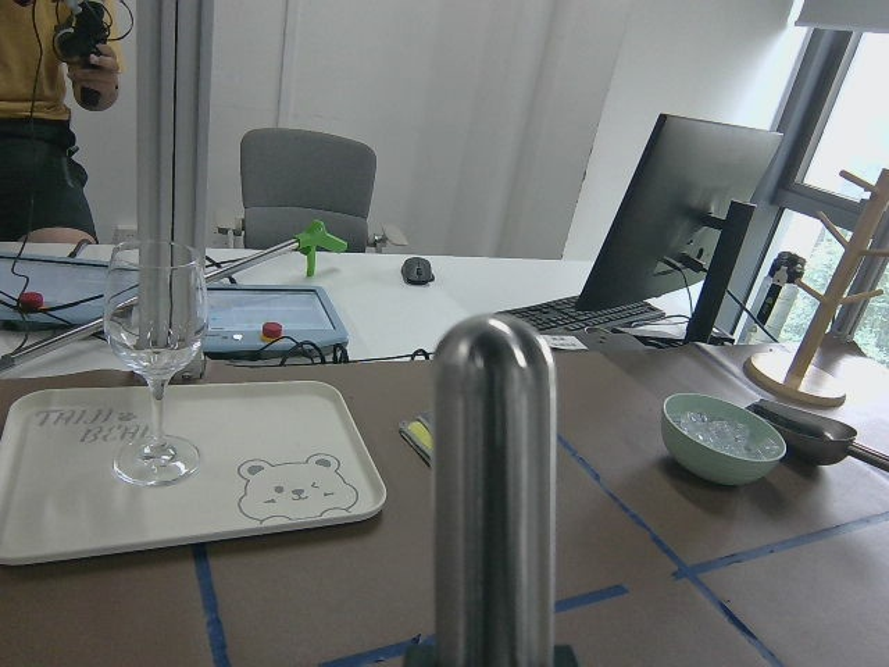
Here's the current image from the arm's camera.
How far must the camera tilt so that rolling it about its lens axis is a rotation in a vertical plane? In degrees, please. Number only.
24

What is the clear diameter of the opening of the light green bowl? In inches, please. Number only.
4.9

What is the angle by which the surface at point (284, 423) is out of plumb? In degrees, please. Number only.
89

